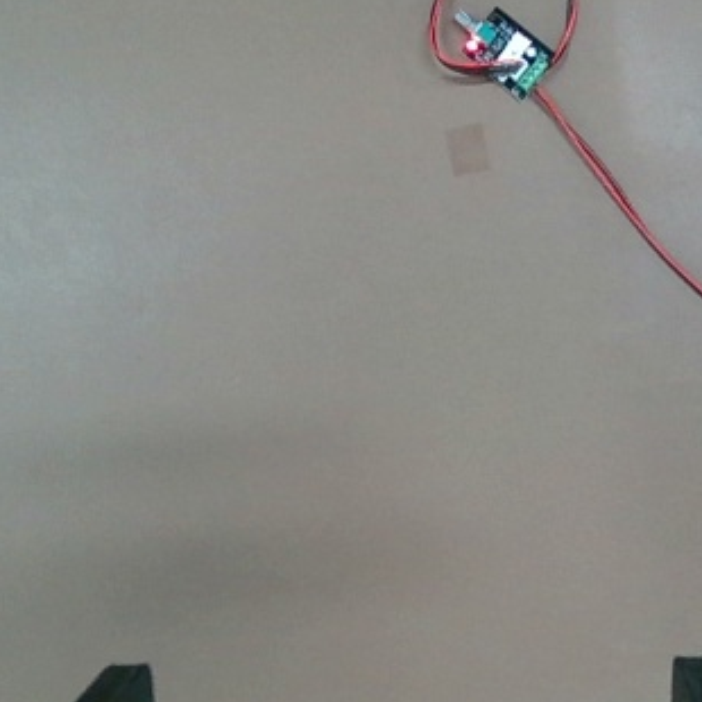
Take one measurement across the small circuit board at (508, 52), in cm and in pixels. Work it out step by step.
True size ~ 6.5 cm
Endpoints: (459, 13), (540, 78)
Size in the image = sqrt((540 - 459)**2 + (78 - 13)**2) = 104 px
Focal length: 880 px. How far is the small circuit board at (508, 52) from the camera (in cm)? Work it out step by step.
Distance = focal length * true size / size in the image = 880 * 6.5 / 104 = 55.0 cm
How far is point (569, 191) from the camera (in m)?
0.555
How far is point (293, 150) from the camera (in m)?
0.557
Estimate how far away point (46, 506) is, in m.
0.583
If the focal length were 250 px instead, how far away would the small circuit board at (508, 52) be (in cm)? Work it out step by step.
Distance = focal length * true size / size in the image = 250 * 6.5 / 104 = 15.6 cm
